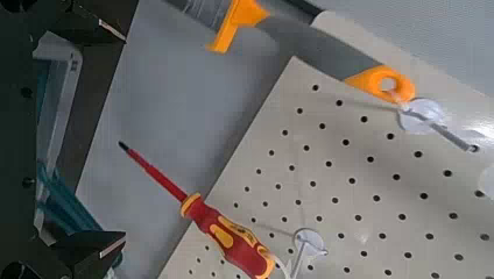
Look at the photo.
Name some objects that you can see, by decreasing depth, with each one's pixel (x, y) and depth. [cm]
white pegboard hook: [309, 243], 29.0 cm
white pegboard: [322, 154], 27.0 cm
white pegboard hook: [418, 115], 22.8 cm
red yellow screwdriver: [239, 247], 21.5 cm

